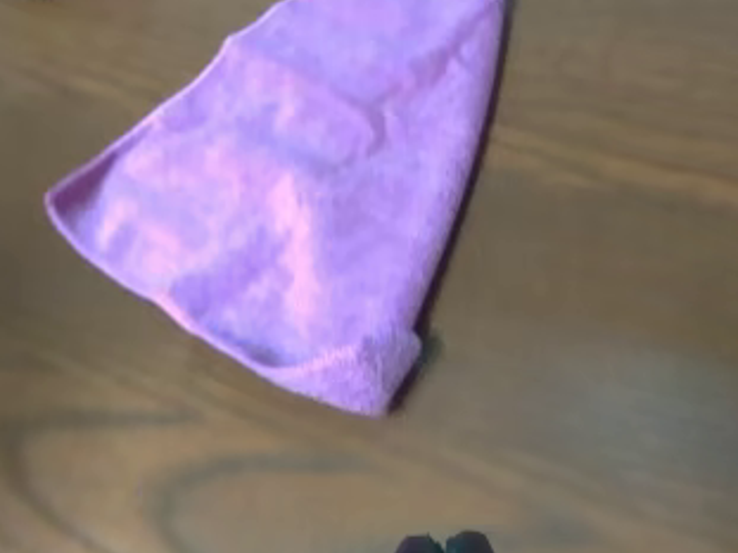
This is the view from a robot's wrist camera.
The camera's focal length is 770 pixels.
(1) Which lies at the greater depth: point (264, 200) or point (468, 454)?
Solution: Point (264, 200).
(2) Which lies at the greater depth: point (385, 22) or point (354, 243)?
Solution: Point (385, 22).
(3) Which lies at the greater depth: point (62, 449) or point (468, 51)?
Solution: Point (468, 51).
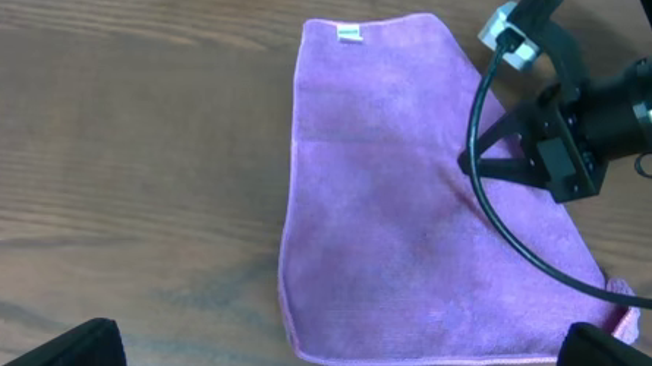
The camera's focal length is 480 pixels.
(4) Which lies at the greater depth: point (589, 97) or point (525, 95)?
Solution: Point (525, 95).
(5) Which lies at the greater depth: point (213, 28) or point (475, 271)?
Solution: Point (213, 28).
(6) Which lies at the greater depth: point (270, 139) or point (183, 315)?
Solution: Point (270, 139).
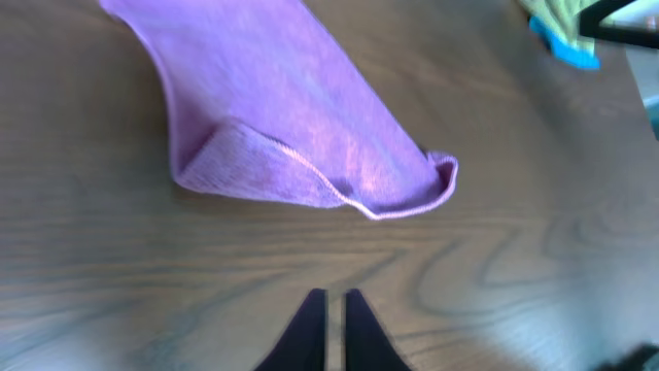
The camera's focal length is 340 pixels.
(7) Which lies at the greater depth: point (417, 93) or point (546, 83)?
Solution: Point (546, 83).
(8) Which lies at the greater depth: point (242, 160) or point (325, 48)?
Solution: Point (325, 48).
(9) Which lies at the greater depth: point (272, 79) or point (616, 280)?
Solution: Point (616, 280).
